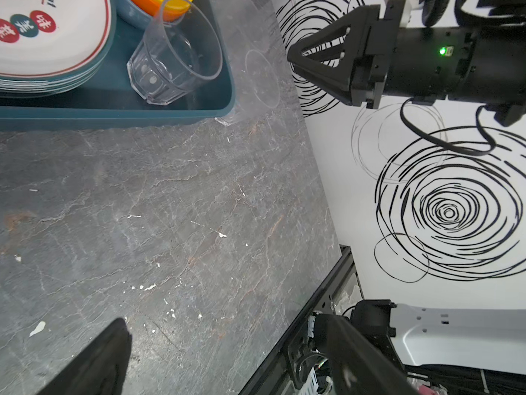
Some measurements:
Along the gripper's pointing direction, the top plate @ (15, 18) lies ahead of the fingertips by 7.1 in.
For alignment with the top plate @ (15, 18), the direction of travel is left.
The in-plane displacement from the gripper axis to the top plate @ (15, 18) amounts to 6.8 in to the left and 4.4 in up.
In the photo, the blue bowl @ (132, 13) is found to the left of the gripper.
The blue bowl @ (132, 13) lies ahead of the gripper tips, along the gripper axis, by 10.8 in.
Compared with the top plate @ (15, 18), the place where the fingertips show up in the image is lower.
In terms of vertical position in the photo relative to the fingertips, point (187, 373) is further down.
